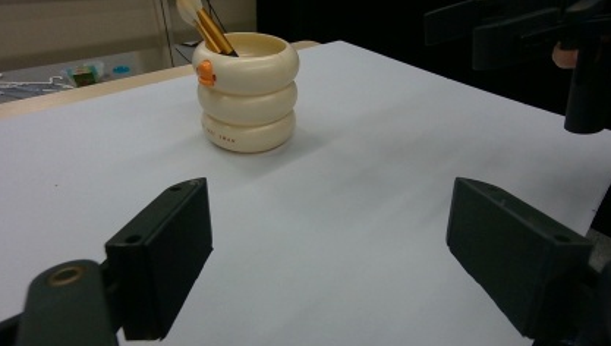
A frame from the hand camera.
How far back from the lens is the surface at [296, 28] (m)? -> 1.389
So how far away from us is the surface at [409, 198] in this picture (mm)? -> 296
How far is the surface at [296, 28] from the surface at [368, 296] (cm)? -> 138.0
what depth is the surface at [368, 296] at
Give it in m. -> 0.213
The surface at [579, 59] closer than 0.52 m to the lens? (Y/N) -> Y
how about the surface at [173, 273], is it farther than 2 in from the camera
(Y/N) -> Y
